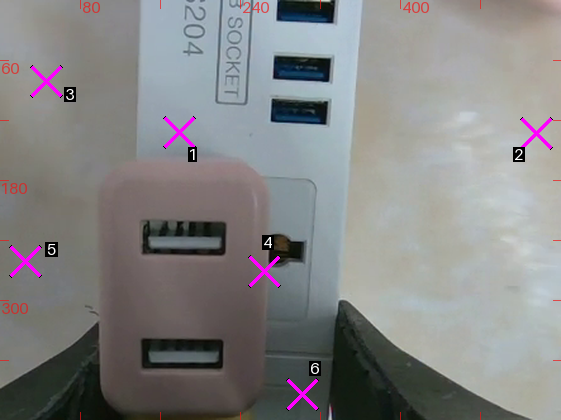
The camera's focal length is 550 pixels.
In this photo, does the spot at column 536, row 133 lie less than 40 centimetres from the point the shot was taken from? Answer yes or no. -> Yes.
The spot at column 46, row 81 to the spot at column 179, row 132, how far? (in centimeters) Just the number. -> 7.5
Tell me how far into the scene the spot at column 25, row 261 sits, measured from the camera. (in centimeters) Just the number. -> 17.5
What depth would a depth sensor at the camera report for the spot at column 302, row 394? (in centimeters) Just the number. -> 13.4
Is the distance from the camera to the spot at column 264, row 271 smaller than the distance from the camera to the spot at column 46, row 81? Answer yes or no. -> Yes.
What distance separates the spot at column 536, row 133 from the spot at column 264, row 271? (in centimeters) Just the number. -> 13.6
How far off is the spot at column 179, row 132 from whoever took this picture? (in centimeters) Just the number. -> 12.3
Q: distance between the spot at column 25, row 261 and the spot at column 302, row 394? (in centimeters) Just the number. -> 10.3
